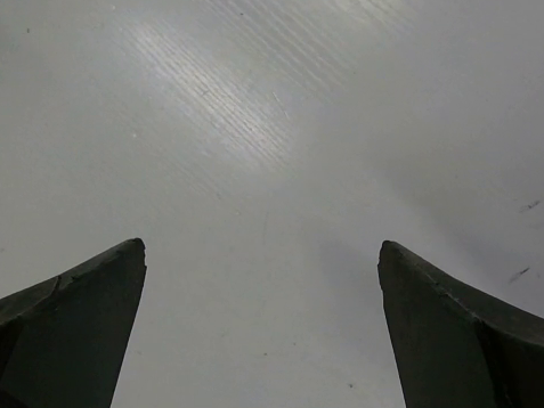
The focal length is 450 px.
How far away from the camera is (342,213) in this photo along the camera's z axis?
10.12 inches

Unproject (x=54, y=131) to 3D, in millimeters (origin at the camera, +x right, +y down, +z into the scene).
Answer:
(-156, -52, 320)

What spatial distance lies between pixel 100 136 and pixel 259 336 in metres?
0.17

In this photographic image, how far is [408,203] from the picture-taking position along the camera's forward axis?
9.53 inches

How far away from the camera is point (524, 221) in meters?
0.22

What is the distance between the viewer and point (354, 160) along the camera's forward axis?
0.25 meters

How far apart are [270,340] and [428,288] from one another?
21.3 cm

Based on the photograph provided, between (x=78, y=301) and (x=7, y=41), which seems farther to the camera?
(x=7, y=41)

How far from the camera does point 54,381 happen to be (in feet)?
0.30

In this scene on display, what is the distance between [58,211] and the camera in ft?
1.11

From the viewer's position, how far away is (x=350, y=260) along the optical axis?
10.33 inches

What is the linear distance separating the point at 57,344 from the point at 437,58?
20.5 cm

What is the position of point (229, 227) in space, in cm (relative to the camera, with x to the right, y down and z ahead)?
(-2.7, 1.5, 28.7)

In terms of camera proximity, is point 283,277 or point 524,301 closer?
point 524,301

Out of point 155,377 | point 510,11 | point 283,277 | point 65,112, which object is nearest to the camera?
point 510,11

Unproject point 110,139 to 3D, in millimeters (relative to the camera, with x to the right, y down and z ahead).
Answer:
(-110, -44, 304)

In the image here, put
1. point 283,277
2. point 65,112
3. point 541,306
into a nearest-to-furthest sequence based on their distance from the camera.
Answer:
point 541,306, point 283,277, point 65,112

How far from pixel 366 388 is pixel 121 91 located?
24.5cm

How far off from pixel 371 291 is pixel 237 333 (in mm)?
99

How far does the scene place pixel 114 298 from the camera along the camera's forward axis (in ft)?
0.41

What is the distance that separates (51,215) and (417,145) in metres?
0.27

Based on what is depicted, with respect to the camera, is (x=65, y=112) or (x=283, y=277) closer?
(x=283, y=277)

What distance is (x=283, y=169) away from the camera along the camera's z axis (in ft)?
0.86
